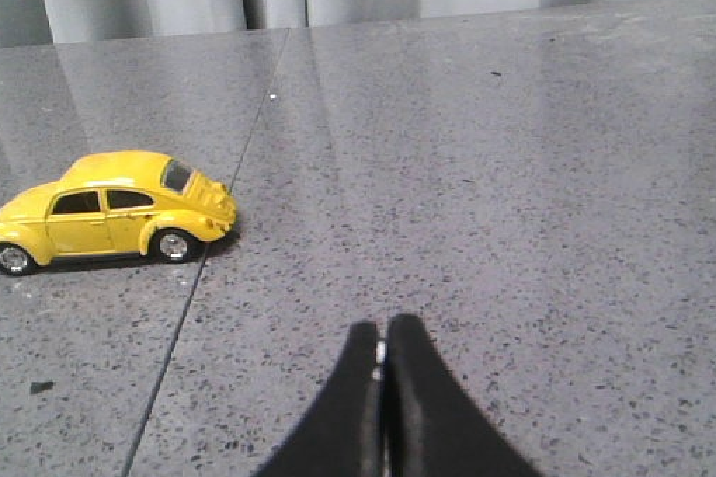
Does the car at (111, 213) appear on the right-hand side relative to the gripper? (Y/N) N
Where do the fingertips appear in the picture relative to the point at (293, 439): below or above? above
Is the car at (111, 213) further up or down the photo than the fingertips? up
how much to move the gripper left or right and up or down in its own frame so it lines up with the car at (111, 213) left: 4.6 in, down: 1.8 in
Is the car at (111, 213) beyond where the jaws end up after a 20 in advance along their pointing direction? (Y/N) N
